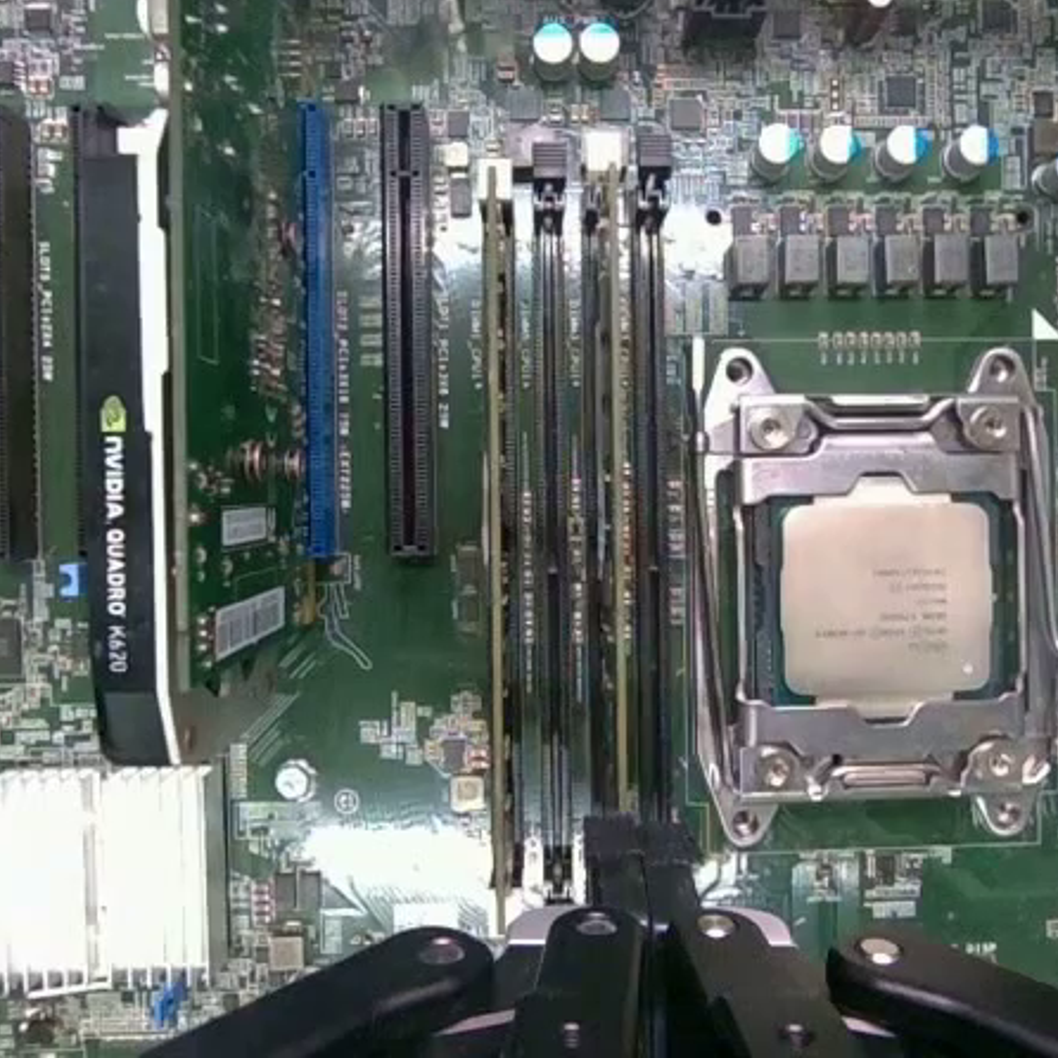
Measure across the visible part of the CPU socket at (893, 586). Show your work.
True size ≈ 7.6 cm
Endpoints: (690, 595), (1057, 579)
Size in the image = √((1057 − 690)² + (595 − 579)²) = 367 px
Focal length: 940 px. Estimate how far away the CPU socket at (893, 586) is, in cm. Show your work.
Depth = focal length × true size ÷ size in the image = 940 × 7.6 ÷ 367 = 19.5 cm
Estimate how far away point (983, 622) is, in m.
0.19
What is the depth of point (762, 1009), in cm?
8.9
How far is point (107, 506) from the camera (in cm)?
12.3
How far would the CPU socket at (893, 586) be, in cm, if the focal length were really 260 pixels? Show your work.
Depth = focal length × true size ÷ size in the image = 260 × 7.6 ÷ 367 = 5.4 cm
